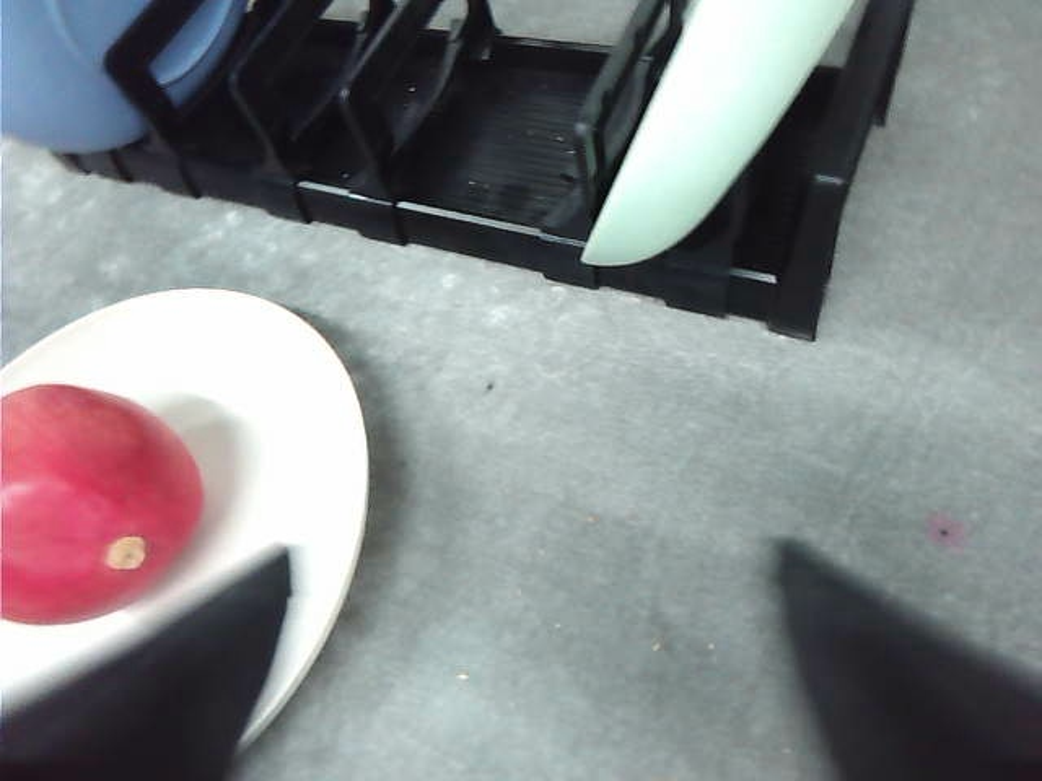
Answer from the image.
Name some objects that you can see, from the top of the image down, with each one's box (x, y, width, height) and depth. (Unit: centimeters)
1. black dish rack: [62, 0, 851, 338], 33.6 cm
2. white plate: [583, 0, 270, 267], 14.6 cm
3. blue bowl: [0, 0, 246, 153], 30.0 cm
4. white plate: [0, 290, 368, 455], 29.7 cm
5. red pomegranate: [0, 384, 202, 239], 22.0 cm

